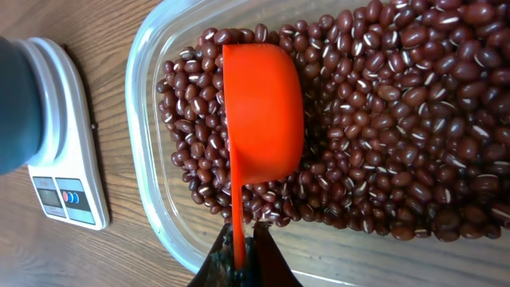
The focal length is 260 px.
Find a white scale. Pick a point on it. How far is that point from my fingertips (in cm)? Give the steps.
Where the fingertips would meet: at (252, 237), depth ≈ 9.5 cm
White scale: at (62, 166), depth ≈ 28.8 cm
Forward = object depth - fingertip depth = 28.8 - 9.5 = 19.3 cm
Right of the fingertips ≈ -21.4 cm
Down from the fingertips ≈ -0.8 cm
Distance = √(forward² + right² + down²) = √(19.3² + (-21.4)² + (-0.8)²) = 28.8 cm
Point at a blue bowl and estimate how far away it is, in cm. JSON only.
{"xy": [20, 99], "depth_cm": 23.3}
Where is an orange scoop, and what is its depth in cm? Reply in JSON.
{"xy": [260, 80], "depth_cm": 9.5}
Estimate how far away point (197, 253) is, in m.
0.11
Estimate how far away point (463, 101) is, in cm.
8.4
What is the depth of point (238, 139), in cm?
9.4
